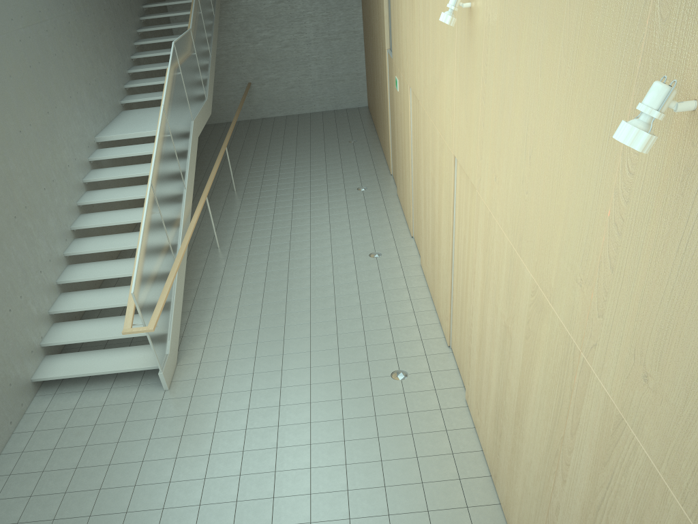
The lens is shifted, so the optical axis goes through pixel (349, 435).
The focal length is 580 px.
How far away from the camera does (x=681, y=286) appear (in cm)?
186

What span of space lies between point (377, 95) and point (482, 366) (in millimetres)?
9904

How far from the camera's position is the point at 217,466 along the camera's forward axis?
5.39m

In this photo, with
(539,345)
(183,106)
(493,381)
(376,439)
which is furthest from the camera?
(183,106)

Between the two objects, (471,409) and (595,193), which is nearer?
(595,193)

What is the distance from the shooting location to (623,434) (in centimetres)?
238

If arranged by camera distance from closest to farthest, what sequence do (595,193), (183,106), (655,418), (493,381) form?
(655,418) < (595,193) < (493,381) < (183,106)

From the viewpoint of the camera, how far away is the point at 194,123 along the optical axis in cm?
889

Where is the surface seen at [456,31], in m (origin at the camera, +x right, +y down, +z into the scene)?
(0.85, -3.20, 4.59)

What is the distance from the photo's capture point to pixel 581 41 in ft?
7.85

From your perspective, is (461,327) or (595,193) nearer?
(595,193)

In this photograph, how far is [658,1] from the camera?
1.83 metres

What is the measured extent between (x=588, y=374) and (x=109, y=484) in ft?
14.1

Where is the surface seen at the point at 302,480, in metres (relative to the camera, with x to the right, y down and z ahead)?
(-0.41, 0.40, 5.14)

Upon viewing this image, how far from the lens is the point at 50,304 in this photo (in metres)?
7.10

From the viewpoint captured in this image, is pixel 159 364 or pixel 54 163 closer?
pixel 159 364

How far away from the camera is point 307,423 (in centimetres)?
574

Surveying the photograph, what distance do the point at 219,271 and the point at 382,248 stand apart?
244cm

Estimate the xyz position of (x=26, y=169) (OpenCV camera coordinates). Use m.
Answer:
(-3.82, -3.15, 6.86)

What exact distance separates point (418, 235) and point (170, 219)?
3395 mm

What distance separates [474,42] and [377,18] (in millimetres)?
8138

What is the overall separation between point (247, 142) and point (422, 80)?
28.9 feet

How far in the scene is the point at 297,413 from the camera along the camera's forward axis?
5874 mm
